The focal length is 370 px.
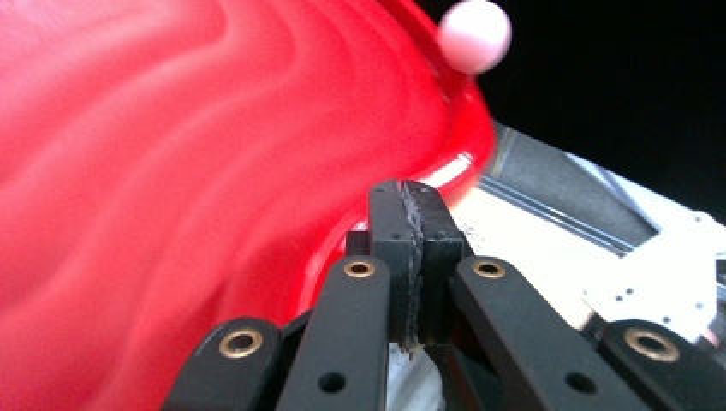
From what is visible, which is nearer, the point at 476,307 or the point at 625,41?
the point at 476,307

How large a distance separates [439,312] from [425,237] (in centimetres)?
1.8

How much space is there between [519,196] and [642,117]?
1.751 ft

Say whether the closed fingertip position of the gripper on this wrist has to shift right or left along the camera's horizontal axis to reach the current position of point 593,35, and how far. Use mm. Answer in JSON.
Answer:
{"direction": "right", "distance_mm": 475}

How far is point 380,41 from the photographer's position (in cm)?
19.4

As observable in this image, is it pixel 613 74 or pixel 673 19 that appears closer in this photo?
pixel 673 19

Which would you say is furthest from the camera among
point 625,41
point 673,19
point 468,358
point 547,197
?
point 547,197

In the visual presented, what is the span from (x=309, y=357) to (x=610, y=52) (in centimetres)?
97.3

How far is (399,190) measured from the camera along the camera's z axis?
0.11 metres

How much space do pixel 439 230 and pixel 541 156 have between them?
159.4cm

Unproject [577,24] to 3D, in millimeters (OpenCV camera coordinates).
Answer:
(451, -381, 775)

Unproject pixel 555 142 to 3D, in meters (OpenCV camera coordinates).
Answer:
(0.526, -0.172, 1.013)

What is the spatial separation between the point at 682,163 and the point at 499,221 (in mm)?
705

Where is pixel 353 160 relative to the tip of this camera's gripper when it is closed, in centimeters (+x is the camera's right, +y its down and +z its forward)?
(-1.4, -2.3, 5.7)

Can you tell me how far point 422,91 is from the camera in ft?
0.63

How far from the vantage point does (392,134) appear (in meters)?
0.18

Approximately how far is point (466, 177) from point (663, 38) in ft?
2.82

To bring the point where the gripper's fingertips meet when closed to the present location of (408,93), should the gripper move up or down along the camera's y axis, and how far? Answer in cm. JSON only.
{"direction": "up", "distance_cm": 5.9}

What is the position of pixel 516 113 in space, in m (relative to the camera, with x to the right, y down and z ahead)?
(0.414, -0.249, 1.003)

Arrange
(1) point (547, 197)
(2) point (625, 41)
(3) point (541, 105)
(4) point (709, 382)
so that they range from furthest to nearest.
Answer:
1. (1) point (547, 197)
2. (3) point (541, 105)
3. (2) point (625, 41)
4. (4) point (709, 382)

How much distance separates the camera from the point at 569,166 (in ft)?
4.85

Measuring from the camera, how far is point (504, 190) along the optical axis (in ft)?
4.47

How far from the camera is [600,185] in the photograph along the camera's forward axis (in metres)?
1.44

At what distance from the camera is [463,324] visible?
3.03 inches

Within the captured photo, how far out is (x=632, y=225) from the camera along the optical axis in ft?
4.39

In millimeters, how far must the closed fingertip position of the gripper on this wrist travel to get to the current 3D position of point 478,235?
421
